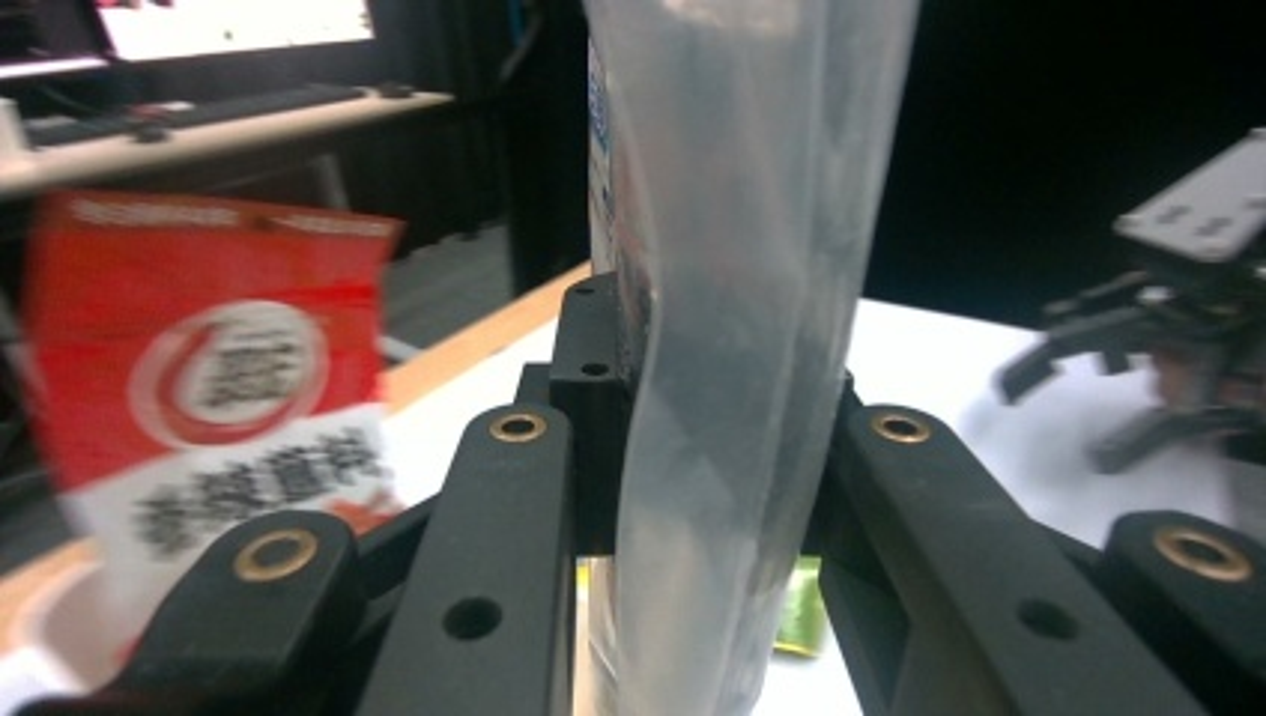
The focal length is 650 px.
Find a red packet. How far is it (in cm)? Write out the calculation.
Position in the image: (198, 308)
Edge pixels: (37, 408), (381, 415)
Apparent span = √((381 − 37)² + (415 − 408)²) = 344 px
True span ≈ 13.8 cm
Distance from the camera = focal length × true span / apparent span = 650 × 13.8 / 344 = 26.1 cm
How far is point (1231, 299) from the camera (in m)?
0.332
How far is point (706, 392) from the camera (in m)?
0.074
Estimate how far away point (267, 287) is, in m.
0.272
